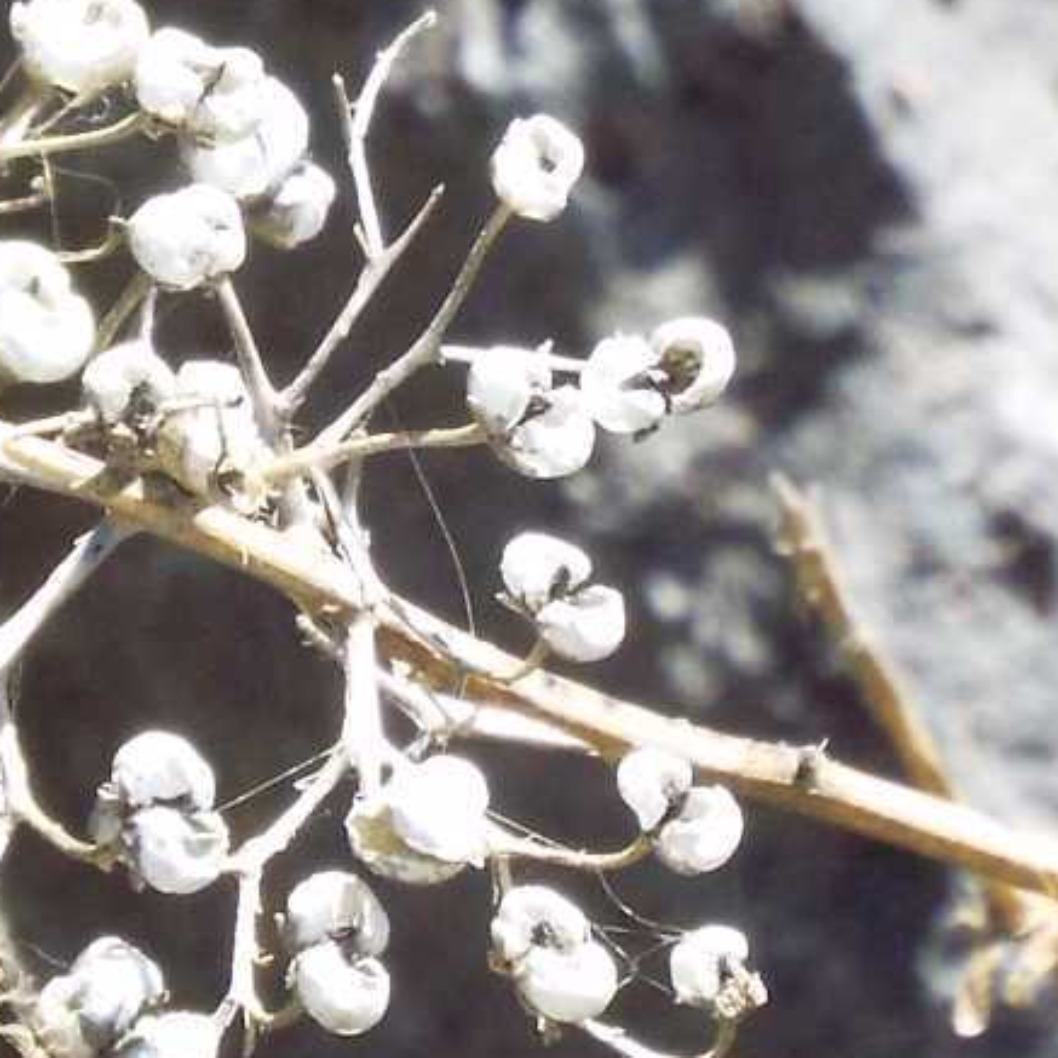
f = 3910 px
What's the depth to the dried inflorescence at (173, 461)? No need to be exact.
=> 13 centimeters
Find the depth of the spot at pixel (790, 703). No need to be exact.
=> 19 centimeters
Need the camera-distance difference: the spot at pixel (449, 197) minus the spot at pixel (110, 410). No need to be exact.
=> 7 centimeters
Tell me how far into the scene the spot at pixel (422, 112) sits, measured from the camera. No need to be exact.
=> 19 centimeters
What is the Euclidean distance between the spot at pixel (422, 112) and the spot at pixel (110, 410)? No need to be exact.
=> 7 centimeters
